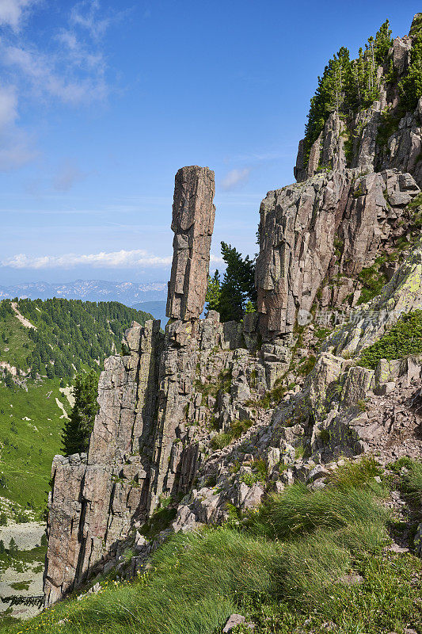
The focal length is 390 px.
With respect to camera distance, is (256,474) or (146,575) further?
(256,474)

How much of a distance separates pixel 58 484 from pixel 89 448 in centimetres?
430

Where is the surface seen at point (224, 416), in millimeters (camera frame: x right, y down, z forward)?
(1124, 8297, 32938)

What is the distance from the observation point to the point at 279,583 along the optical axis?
30.1 ft

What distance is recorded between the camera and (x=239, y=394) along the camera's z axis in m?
33.7

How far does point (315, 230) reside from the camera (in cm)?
3759

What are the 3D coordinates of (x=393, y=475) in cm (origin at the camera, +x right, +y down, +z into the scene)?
(522, 453, 1130)

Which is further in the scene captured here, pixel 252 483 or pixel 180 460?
pixel 180 460

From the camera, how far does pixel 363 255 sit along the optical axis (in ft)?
123

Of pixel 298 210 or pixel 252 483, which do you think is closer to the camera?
pixel 252 483

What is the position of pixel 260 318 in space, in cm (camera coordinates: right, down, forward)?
(481, 12, 3862)

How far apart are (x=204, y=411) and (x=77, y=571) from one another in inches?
772

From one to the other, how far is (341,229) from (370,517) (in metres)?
33.2

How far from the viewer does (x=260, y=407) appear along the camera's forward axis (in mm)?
32969

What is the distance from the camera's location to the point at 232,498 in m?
17.4

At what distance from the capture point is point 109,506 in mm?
38000

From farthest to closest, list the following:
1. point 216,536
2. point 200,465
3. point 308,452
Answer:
point 200,465, point 308,452, point 216,536

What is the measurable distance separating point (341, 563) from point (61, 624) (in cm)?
1003

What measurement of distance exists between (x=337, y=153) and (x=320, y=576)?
52.0 metres

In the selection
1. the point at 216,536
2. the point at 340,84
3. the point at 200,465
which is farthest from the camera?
the point at 340,84

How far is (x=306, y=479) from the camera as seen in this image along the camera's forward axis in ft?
45.2

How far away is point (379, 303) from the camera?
21156 millimetres

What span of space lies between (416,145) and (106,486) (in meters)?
46.0
